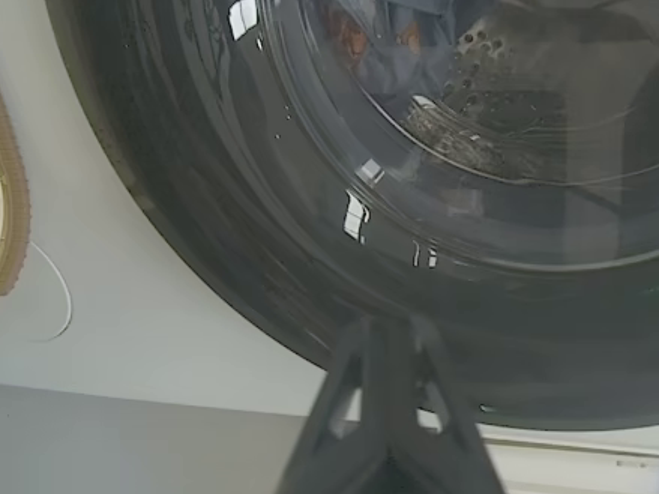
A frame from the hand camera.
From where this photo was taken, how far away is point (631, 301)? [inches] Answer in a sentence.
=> Point (631, 301) appears at a camera distance of 14 inches.
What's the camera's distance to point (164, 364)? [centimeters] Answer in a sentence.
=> Relative to the camera, point (164, 364) sits at a depth of 52 centimeters.
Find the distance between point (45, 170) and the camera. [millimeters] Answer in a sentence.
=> Relative to the camera, point (45, 170) sits at a depth of 451 millimeters.
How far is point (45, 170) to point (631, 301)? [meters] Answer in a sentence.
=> The distance of point (45, 170) from point (631, 301) is about 0.34 meters.
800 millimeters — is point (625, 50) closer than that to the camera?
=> yes
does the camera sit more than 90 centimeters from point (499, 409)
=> no
